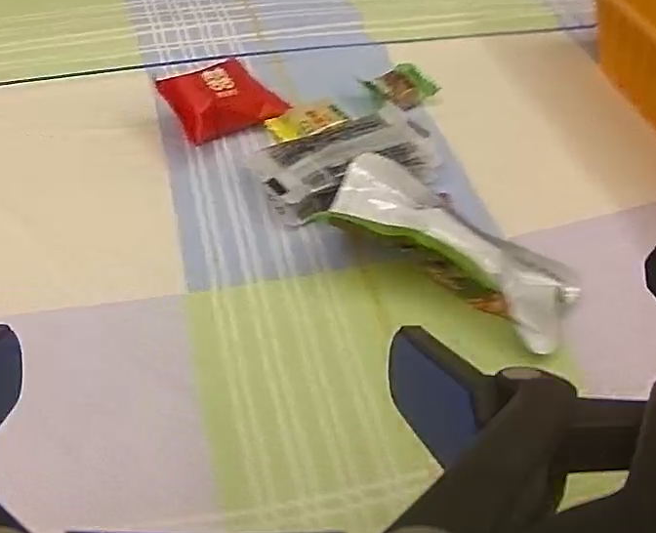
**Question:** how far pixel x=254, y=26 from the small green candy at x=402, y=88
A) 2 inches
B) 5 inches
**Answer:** B) 5 inches

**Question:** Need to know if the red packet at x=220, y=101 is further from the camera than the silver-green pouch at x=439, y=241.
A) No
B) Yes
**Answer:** B) Yes

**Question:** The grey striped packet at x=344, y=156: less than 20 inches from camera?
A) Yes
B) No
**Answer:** A) Yes

